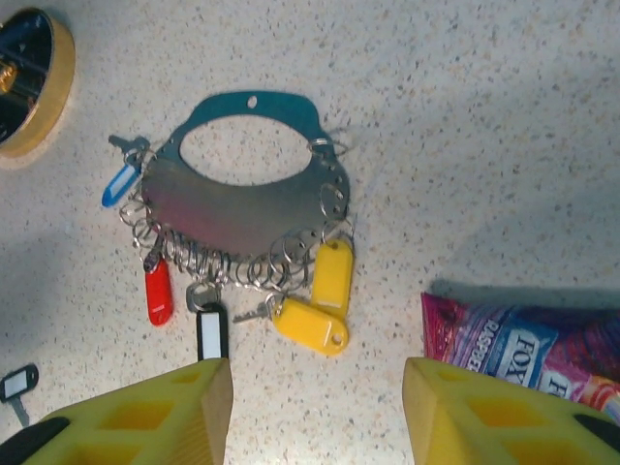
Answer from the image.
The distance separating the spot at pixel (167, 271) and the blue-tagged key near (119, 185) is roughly 9 centimetres.
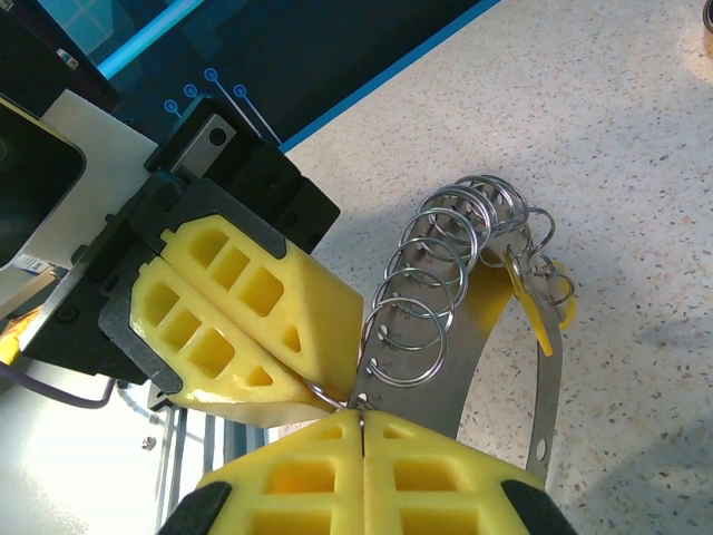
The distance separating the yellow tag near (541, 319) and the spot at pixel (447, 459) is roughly 10 centimetres.
